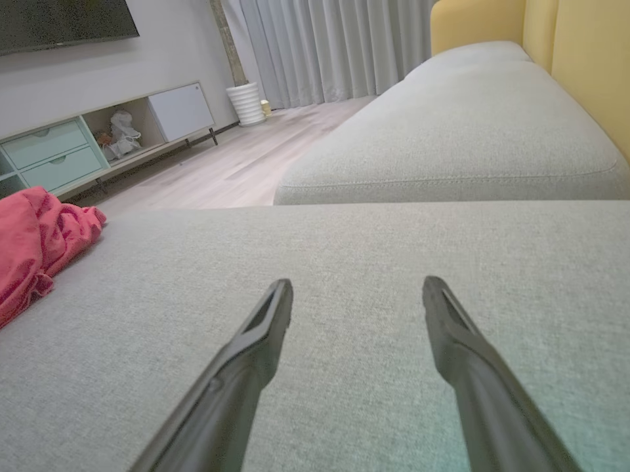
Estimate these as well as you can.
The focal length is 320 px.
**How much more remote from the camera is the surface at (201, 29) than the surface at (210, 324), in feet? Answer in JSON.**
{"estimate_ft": 9.9}

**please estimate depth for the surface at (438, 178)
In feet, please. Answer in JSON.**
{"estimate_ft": 1.5}

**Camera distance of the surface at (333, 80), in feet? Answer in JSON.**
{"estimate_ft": 12.0}

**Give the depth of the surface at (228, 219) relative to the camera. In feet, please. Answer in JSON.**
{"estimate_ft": 1.3}

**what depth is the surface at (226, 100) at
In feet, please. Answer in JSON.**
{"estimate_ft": 11.4}

